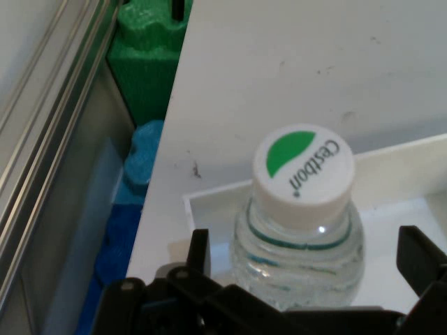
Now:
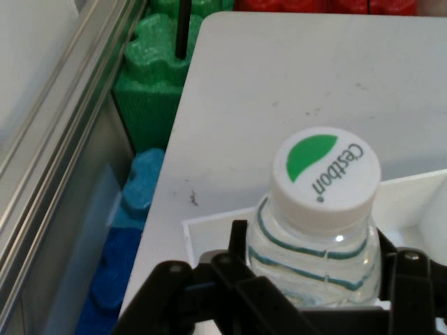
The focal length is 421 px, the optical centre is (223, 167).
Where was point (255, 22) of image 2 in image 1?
out of view
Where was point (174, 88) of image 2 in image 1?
[172, 53]
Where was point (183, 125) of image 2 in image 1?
[182, 91]
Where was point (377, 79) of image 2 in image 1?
[394, 32]
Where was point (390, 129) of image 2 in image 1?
[411, 87]
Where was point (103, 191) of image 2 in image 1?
[105, 167]
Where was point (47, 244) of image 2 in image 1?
[48, 223]
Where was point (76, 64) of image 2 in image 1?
[65, 30]
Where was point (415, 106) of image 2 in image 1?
[437, 60]
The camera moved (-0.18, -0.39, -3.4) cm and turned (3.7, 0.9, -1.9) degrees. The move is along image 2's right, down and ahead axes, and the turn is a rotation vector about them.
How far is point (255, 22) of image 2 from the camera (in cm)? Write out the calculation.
Same point in image 1: out of view, so can't triangulate
Estimated depth: about 55.2 cm
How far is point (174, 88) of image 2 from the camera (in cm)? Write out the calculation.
Same point in image 1: (172, 53)
Lens distortion: small
Corrected for the turn = (172, 53) rotated by (-3.7, -0.9, 1.9) degrees = (169, 80)
Shift in y = 80 - 88 = -8 px, too small to triangulate
Estimated depth: about 61.7 cm
